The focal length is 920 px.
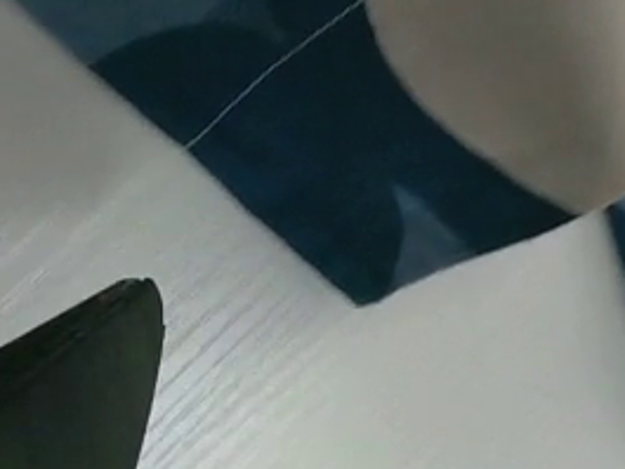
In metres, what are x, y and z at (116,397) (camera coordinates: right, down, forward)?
(-0.027, 0.022, 0.131)

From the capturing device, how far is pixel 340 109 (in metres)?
0.17

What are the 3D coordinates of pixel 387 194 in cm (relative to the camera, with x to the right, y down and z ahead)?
(1.5, -0.8, 18.4)

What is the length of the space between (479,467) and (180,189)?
10.1cm

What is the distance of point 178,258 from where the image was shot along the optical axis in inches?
6.97

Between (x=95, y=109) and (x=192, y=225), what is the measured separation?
0.092ft

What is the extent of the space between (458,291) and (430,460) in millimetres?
42

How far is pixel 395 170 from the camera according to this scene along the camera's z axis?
0.18 m

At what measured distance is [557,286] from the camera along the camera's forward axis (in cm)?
20.9

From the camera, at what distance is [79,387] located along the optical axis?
118 mm

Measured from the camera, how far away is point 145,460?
0.19m

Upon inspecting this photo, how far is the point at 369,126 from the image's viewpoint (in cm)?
17.8

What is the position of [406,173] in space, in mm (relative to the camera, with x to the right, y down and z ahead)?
(19, -12, 183)

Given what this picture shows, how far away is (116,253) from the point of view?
17.3 cm

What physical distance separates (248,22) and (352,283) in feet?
0.19

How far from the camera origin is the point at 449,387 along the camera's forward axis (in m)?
0.21
